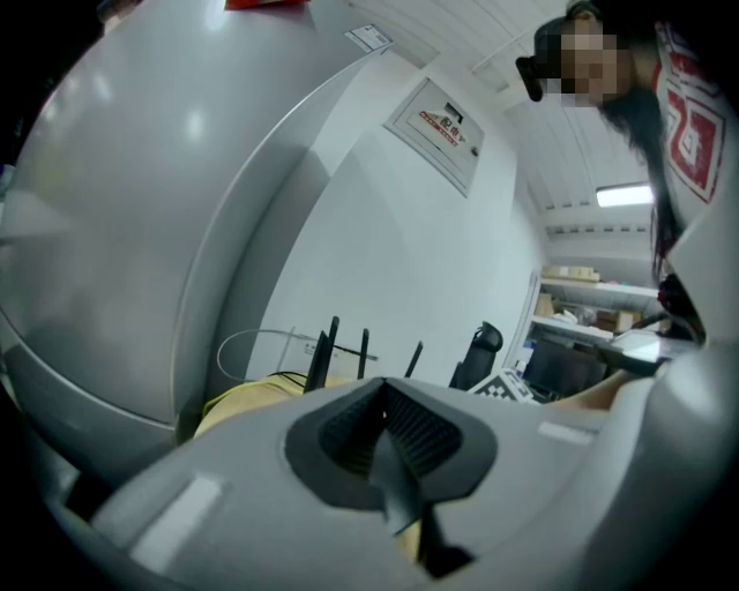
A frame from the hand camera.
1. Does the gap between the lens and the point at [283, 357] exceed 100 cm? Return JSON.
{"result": false}
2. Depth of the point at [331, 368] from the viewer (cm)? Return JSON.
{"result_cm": 49.6}
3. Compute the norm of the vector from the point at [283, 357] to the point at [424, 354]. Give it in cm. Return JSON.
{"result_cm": 51.4}
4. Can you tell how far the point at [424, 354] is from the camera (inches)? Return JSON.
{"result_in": 26.1}
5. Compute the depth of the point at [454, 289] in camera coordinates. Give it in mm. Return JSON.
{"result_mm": 676}
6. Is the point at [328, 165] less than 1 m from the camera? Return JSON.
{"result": true}
